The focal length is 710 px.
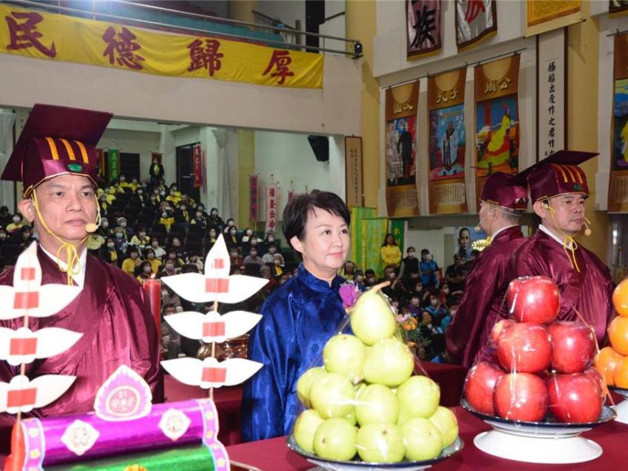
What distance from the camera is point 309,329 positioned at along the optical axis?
1788 millimetres

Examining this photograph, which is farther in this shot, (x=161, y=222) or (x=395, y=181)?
(x=161, y=222)

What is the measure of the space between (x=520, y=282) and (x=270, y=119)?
8.73 metres

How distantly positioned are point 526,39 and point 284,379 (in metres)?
7.53

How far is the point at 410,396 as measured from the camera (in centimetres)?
101

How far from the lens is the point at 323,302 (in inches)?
72.2

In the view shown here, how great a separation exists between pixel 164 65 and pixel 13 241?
2.99 meters

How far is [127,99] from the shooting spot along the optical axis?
875 centimetres

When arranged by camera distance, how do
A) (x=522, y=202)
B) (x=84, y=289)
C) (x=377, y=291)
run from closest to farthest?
(x=377, y=291) → (x=84, y=289) → (x=522, y=202)

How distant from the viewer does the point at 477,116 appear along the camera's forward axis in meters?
8.86

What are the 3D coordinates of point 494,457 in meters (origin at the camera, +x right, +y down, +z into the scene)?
(0.31, 0.38, 1.23)

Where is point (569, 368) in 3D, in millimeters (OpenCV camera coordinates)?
(435, 226, 1215)

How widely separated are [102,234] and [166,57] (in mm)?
3156

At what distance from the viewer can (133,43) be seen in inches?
335

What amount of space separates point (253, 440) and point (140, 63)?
764cm

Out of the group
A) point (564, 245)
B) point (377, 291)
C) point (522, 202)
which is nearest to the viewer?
point (377, 291)

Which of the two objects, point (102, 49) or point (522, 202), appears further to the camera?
point (102, 49)

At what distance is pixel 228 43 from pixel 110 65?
158 cm

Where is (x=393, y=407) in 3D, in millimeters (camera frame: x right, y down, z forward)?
(110, 238, 985)

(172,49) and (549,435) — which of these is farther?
(172,49)

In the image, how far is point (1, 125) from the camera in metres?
13.0

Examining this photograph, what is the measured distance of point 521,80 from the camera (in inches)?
329

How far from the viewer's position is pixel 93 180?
172 cm
